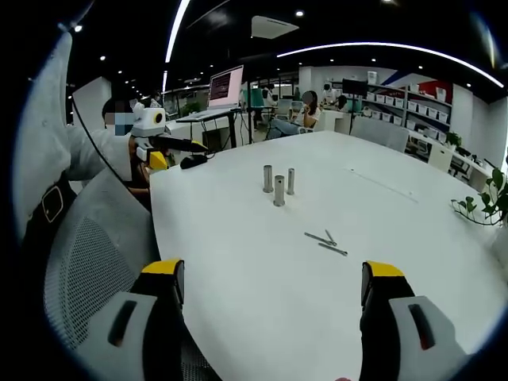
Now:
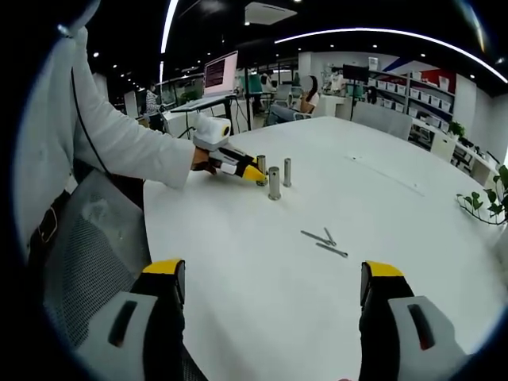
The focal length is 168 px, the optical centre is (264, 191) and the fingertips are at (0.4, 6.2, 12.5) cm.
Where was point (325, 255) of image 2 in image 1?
[327, 255]
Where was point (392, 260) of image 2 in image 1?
[388, 259]
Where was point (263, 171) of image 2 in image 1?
[269, 179]
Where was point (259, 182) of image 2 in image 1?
[265, 190]
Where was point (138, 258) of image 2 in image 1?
[144, 257]
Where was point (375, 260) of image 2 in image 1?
[375, 260]
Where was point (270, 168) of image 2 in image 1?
[276, 176]
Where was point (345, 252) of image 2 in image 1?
[345, 251]
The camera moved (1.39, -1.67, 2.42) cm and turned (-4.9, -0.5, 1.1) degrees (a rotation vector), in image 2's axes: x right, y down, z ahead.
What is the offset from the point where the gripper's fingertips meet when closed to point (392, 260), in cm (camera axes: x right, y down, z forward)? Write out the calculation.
Match in image 1: (388, 259)
Lens distortion: too large to triangulate
Depth ≈ 19.0 cm
Right of the camera ≈ 20.2 cm
Down from the camera ≈ 10.9 cm
From the fingertips = (right, down, depth) − fingertips = (20.2, 10.9, 19.0) − (0.4, 6.2, 12.5) = (19.8, 4.7, 6.5) cm
Between the fingers? no
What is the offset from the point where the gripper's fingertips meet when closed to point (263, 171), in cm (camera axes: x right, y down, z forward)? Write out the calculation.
Match in image 1: (269, 179)
Lens distortion: small
Corrected for the turn = (269, 179) rotated by (4.9, 0.5, -1.1) degrees = (270, 164)
Shift in x = 270 − 263 = 7 px, too small to triangulate
Depth ≈ 36.6 cm
Right of the camera ≈ -0.2 cm
Down from the camera ≈ -4.6 cm
From the fingertips = (right, down, depth) − fingertips = (-0.2, -4.6, 36.6) − (0.4, 6.2, 12.5) = (-0.6, -10.8, 24.1) cm
Between the fingers? no
